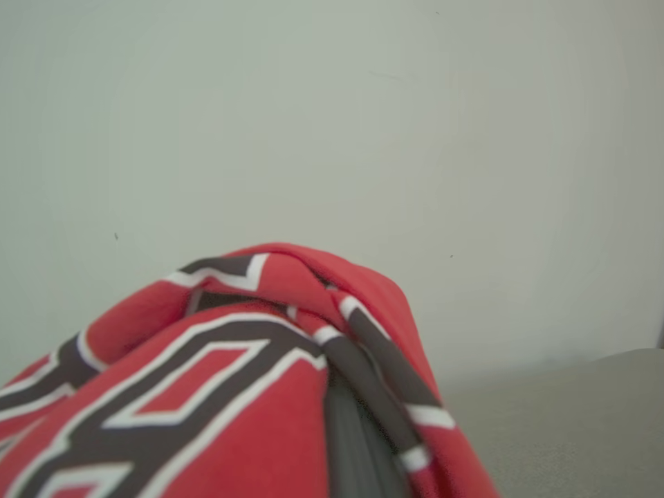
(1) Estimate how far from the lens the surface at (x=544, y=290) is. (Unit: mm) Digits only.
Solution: 710
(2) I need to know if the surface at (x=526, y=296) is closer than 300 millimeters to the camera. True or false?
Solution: false
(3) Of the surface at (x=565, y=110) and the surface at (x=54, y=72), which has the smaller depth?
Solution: surface at (x=54, y=72)
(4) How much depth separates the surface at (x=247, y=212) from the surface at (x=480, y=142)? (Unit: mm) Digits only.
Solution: 116
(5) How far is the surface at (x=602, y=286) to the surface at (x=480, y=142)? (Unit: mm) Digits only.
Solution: 471
